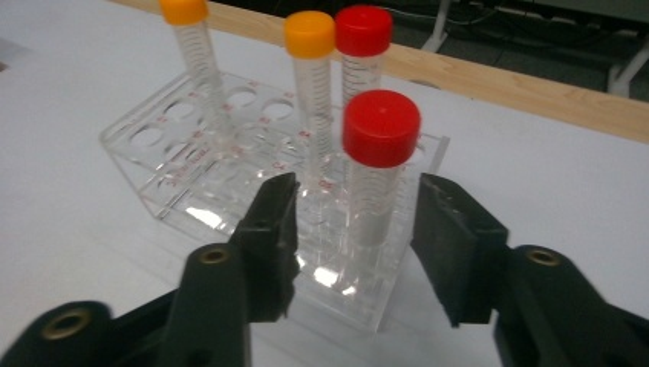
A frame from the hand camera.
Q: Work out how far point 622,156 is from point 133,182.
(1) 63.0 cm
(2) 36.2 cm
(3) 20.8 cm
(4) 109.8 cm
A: (2) 36.2 cm
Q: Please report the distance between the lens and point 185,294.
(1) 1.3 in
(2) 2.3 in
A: (2) 2.3 in
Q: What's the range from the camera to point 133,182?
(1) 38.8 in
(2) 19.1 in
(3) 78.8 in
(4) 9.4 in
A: (4) 9.4 in
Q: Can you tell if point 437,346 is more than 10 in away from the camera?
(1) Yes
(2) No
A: (2) No
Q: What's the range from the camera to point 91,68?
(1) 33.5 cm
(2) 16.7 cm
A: (1) 33.5 cm
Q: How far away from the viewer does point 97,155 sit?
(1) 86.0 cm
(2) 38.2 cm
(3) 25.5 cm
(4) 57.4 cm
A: (3) 25.5 cm
